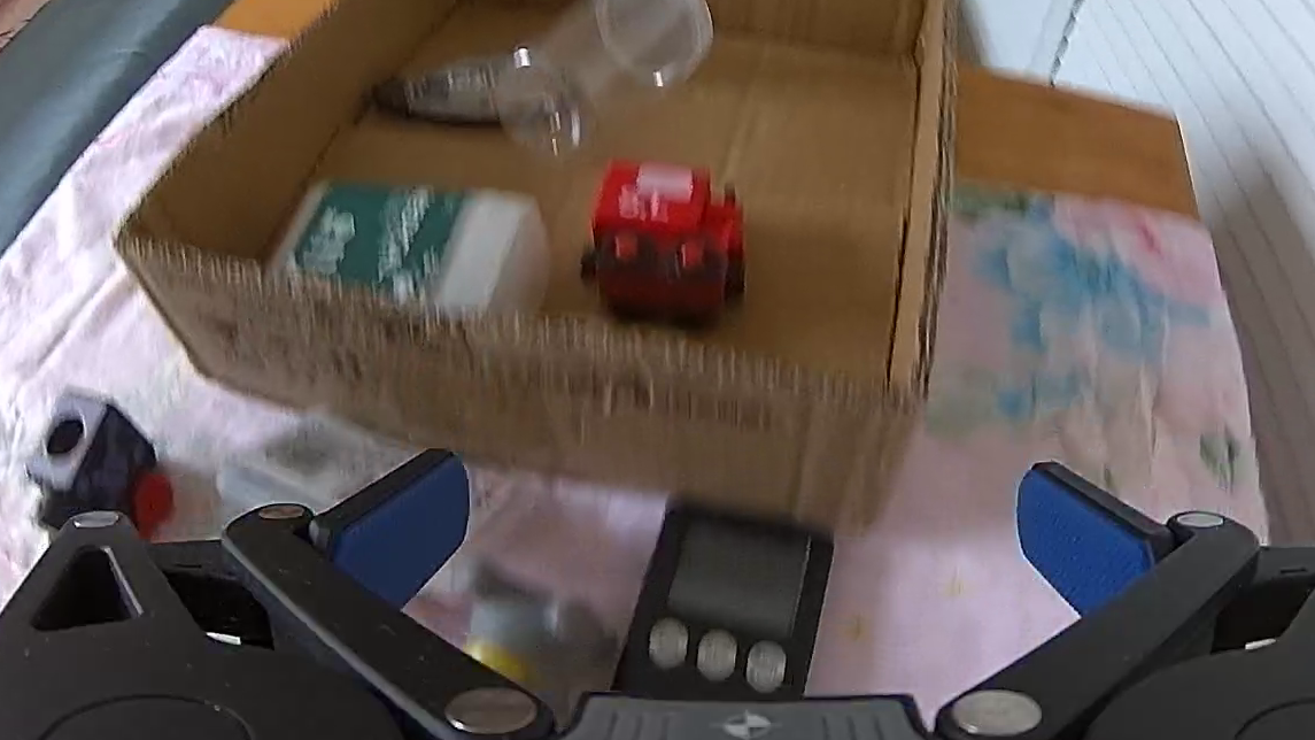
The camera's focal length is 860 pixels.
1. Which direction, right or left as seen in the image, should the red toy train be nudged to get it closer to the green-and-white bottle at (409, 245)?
Left.
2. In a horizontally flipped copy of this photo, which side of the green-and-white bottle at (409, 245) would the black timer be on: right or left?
Left.
